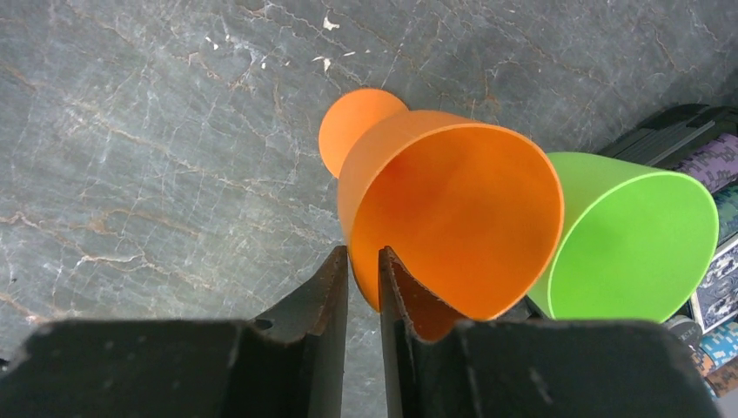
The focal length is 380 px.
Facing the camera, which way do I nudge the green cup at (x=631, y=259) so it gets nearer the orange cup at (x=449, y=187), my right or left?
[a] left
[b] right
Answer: [b]
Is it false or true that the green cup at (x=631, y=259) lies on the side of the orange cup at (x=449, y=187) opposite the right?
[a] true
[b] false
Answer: [b]
